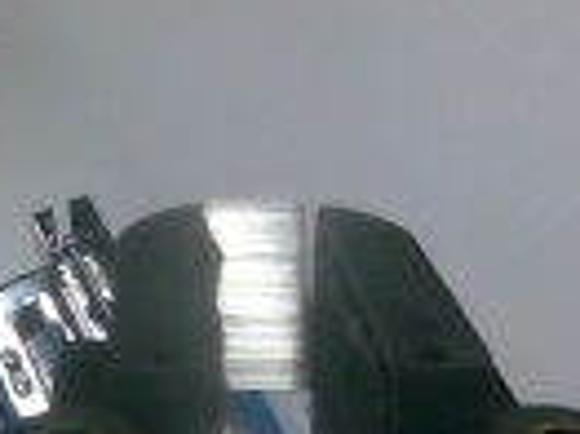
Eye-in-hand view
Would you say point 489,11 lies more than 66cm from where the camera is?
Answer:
No
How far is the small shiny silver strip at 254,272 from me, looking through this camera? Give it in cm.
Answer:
9.3cm
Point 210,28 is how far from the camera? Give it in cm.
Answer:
33.0cm
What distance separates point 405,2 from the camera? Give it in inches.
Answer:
13.6in
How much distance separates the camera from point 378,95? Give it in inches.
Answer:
12.2in
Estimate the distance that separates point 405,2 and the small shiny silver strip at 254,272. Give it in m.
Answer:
0.268m
